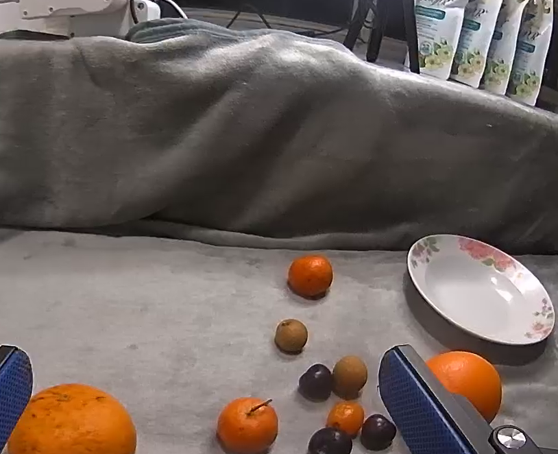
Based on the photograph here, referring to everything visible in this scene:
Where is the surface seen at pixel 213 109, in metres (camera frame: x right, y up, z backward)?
(-0.057, 0.107, -0.368)

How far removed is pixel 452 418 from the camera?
7.8 cm

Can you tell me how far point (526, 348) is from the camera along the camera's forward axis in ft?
1.182

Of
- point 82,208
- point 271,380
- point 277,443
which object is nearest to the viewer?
point 277,443

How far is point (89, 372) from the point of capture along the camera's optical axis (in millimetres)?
263

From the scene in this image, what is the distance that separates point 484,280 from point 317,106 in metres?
0.269

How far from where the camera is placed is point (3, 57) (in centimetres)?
31.8

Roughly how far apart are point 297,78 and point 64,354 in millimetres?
311

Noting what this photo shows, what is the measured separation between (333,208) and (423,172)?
0.359 feet

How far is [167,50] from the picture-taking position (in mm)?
333

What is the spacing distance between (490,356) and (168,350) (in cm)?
28.6

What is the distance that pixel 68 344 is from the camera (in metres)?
0.278

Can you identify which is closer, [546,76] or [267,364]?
[267,364]

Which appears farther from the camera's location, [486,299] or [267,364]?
[486,299]

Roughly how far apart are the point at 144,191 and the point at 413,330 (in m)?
0.283

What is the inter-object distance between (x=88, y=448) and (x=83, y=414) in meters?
0.019

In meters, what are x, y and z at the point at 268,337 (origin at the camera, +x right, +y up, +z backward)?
(-0.007, -0.088, -0.330)

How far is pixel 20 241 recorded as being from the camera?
0.364 metres

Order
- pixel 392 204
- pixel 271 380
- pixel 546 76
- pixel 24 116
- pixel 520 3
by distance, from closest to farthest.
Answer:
pixel 271 380 → pixel 24 116 → pixel 392 204 → pixel 520 3 → pixel 546 76

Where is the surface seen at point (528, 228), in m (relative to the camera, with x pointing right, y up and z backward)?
(0.351, -0.002, -0.516)

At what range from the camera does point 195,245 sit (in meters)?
0.421

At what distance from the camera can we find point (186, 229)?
0.431m

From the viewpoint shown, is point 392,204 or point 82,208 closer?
point 82,208
